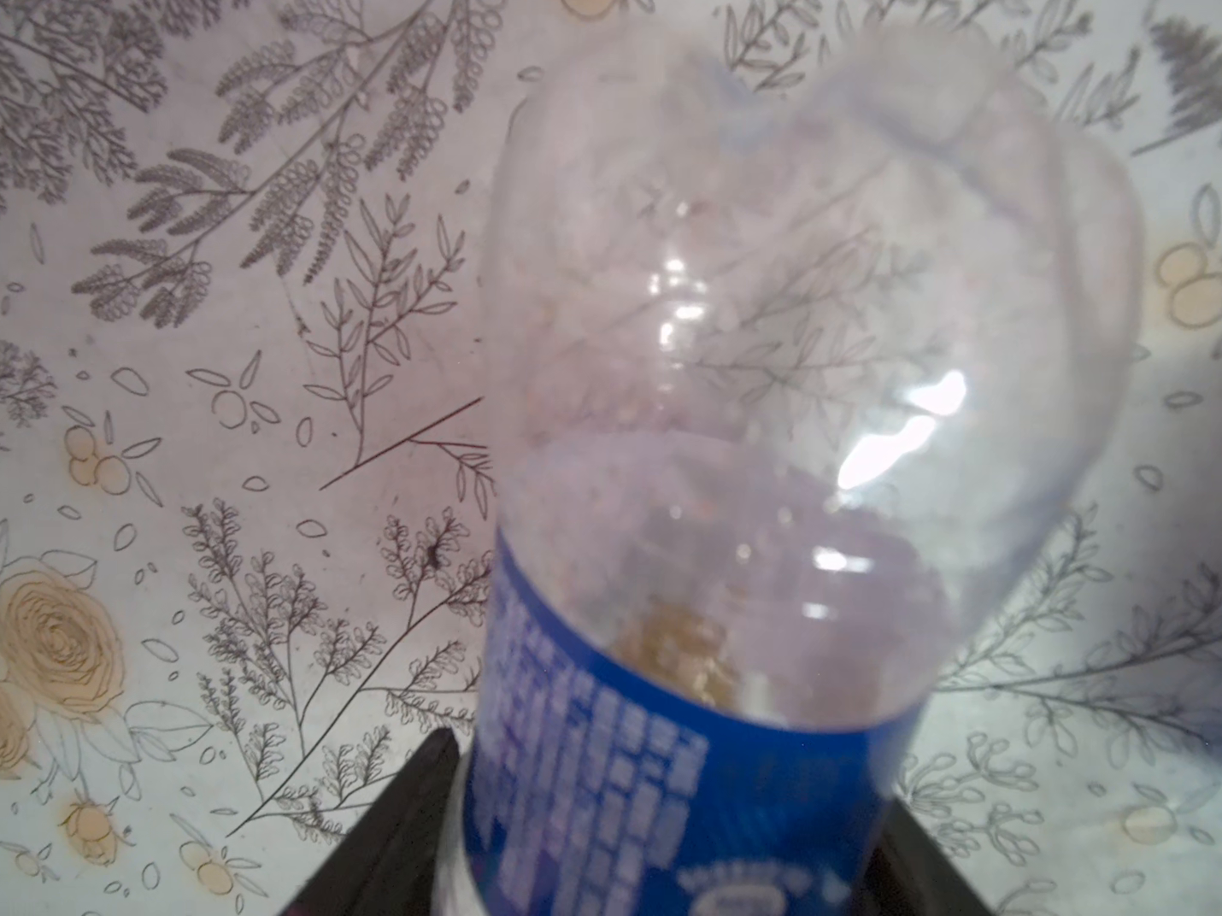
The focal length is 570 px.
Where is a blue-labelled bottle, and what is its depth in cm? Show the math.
Location: (809, 298)
Edge pixels: (497, 459), (1065, 501)
Apparent size = sqrt((1065 - 497)^2 + (501 - 459)^2) = 570 px
Actual size ≈ 10.4 cm
Depth = focal length * actual size / apparent size = 570 * 10.4 / 570 = 10.4 cm
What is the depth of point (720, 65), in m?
0.095
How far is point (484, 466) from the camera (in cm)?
11.7
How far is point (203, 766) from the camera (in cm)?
14.8
